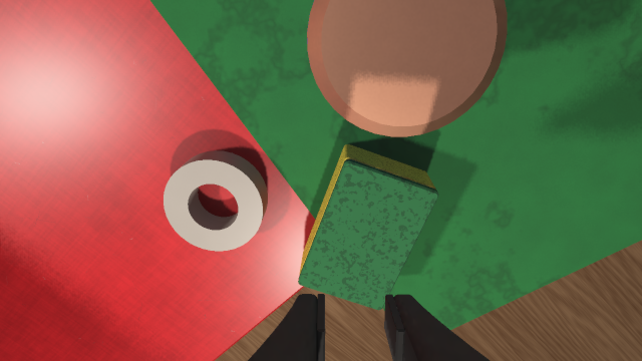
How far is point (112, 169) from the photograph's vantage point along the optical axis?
0.269 m

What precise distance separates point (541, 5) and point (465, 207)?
124 millimetres

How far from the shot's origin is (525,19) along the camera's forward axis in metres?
0.224

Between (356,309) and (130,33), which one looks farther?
(356,309)

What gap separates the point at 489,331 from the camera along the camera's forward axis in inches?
48.01

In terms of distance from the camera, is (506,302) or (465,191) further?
(506,302)

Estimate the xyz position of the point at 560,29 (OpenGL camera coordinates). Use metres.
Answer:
(0.133, 0.084, -0.225)

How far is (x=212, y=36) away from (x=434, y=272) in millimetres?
212

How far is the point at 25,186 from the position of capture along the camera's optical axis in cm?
27.6

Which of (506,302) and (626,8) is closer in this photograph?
(626,8)

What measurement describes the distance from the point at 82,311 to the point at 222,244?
14.3 centimetres

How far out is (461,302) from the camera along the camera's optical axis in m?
0.293

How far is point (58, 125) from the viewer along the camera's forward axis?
0.260m

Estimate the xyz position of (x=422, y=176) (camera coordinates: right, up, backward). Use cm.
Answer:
(6.1, 0.2, -24.2)

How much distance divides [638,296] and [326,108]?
52.29 inches

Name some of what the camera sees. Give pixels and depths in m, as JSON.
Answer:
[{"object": "can", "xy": [404, 59], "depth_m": 0.107}, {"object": "sponge", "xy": [366, 227], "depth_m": 0.234}]

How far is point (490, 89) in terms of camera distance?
0.781 feet

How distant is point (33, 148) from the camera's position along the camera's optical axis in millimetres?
266
